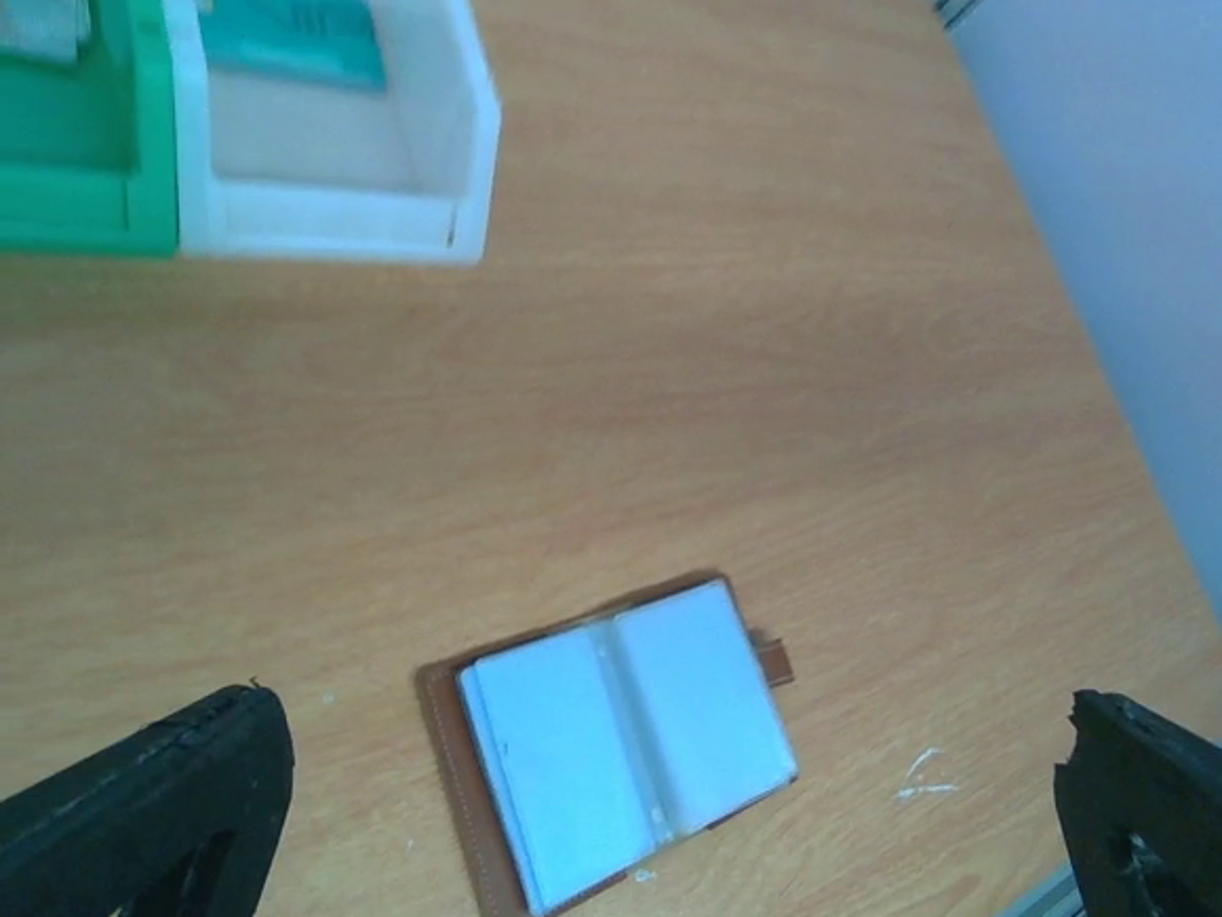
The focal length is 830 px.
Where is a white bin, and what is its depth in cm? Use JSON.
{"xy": [291, 167], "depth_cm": 37.1}
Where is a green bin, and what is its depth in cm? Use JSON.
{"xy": [87, 129], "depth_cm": 32.8}
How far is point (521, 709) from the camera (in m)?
0.33
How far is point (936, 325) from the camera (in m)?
0.59
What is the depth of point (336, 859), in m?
0.28
